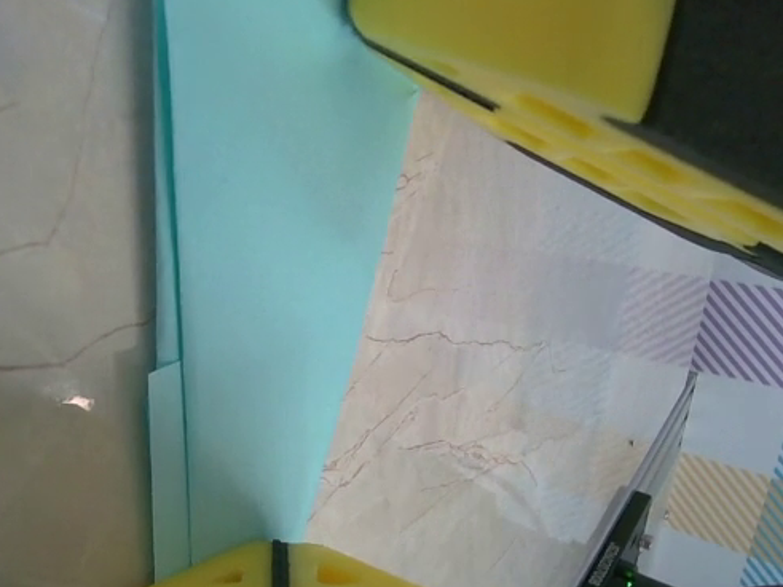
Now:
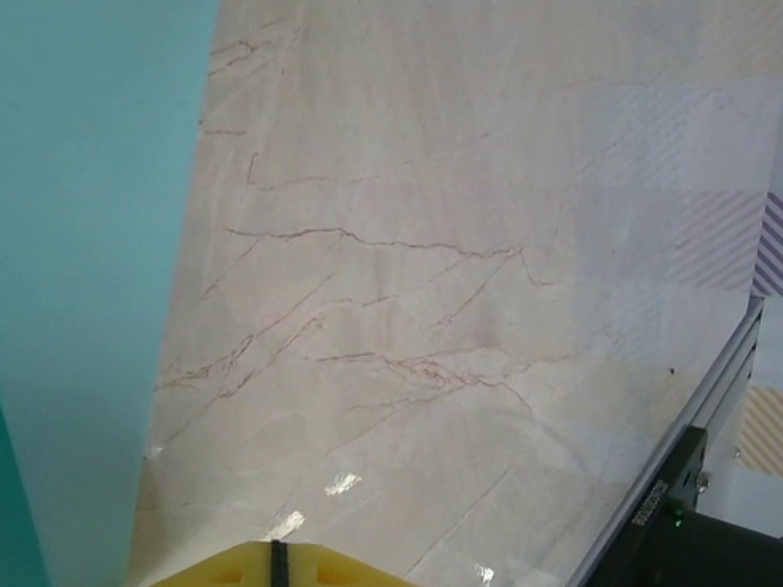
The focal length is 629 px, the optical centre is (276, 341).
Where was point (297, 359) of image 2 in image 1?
[394, 449]
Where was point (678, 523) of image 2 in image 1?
[629, 585]
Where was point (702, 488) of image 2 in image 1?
[642, 550]
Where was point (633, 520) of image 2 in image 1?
[590, 581]
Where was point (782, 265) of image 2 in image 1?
[715, 345]
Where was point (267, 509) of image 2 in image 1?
hidden
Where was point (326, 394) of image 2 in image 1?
[408, 479]
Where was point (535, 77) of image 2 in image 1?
[578, 192]
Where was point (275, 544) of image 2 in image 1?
on the gripper
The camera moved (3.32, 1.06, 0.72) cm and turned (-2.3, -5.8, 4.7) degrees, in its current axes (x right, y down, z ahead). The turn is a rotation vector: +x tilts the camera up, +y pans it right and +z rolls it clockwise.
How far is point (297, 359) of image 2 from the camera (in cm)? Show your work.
Match in image 1: (394, 449)
Lens distortion: small
Without the rotation = (394, 449) rotated by (2.3, 5.8, -4.7) degrees = (468, 413)
Disparity in x = 468 − 297 = 171 px
Pixels from centre = 468 − 276 = 192 px
Depth = (focal length × move right − pixels from centre × move ahead) ÷ disparity = (629 × 3.32 − 192 × 0.72) ÷ 171 = (2088.28 − 138.24) ÷ 171 = 1950.04 ÷ 171 = 11.4 cm
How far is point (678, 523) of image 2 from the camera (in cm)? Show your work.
Match in image 1: (629, 585)
Lens distortion: small
Without the rotation = (629, 585) rotated by (2.3, 5.8, -4.7) degrees = (731, 538)
Disparity in x = 731 − 678 = 53 px
Pixels from centre = 731 − 276 = 455 px
Depth = (focal length × move right − pixels from centre × move ahead) ÷ disparity = (629 × 3.32 − 455 × 0.72) ÷ 53 = (2088.28 − 327.6) ÷ 53 = 1760.68 ÷ 53 = 33.2 cm
